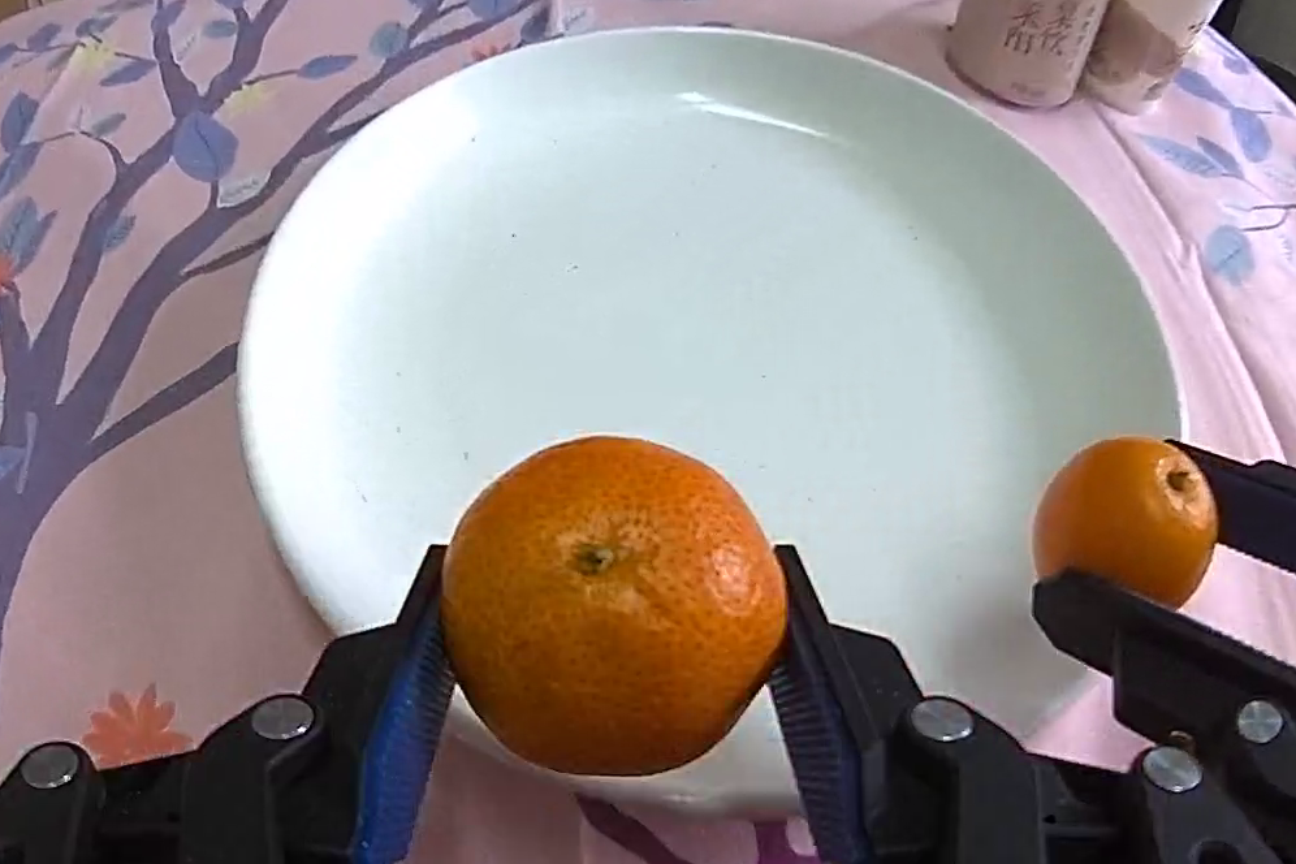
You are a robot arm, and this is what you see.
Q1. Can I get the width of the mandarin @ (609, 584)? Measure in mm.
A1. 44 millimeters

Q2. Which object has the greater depth, the white plate or the mandarin @ (609, 584)?
A2. the white plate

Q3. Work out how far the mandarin @ (609, 584) is from the white plate @ (768, 256). Measure in mm.
A3. 174 millimeters

